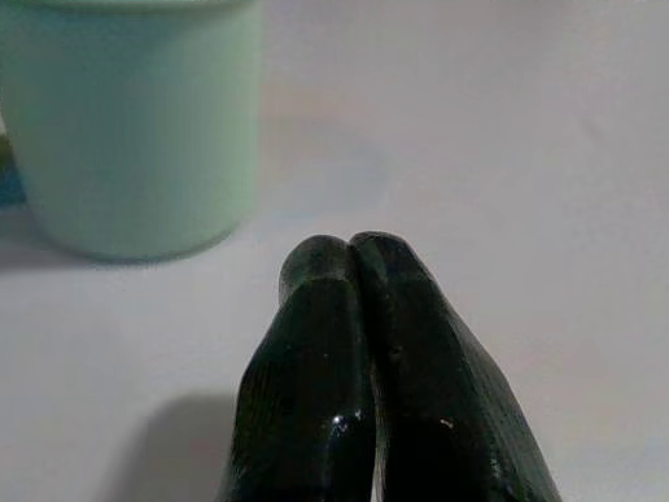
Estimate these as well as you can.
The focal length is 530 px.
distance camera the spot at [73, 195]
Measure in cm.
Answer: 15.0 cm
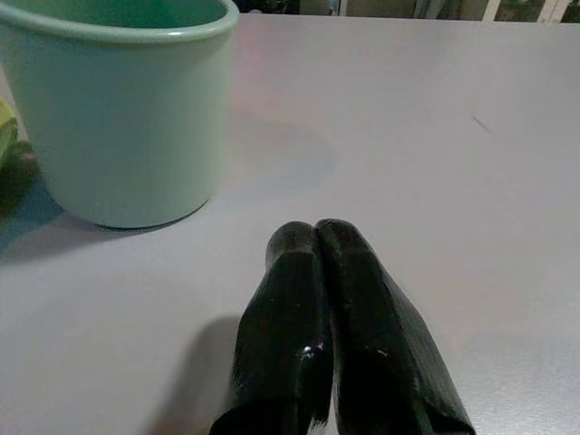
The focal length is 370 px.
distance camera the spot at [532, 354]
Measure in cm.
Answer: 12.2 cm
